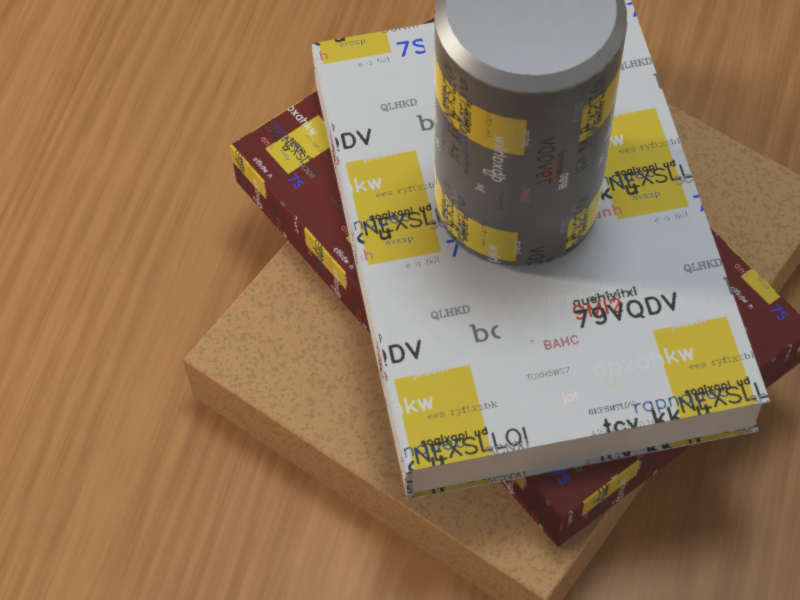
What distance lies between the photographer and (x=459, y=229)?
0.656 m

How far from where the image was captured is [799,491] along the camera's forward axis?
717mm

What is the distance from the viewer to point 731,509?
71.3 cm

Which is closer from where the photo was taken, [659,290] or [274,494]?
[659,290]

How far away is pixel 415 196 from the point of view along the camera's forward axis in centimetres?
68.4

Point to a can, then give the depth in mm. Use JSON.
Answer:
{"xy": [523, 122], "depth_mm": 578}

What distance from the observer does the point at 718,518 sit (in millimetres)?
711

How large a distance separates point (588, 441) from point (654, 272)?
2.94 inches

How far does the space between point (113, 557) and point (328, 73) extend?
0.223 metres

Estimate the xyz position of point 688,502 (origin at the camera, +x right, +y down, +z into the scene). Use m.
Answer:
(0.122, 0.086, 0.715)

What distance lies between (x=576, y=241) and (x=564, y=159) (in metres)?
0.066

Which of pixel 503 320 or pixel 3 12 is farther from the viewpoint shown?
pixel 3 12

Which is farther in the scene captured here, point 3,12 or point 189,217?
point 3,12

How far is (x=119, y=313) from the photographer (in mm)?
766

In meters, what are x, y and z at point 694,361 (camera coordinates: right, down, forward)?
(0.112, 0.023, 0.644)

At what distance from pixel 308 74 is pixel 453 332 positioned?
0.744ft

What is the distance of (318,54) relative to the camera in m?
0.721

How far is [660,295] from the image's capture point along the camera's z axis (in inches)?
25.94
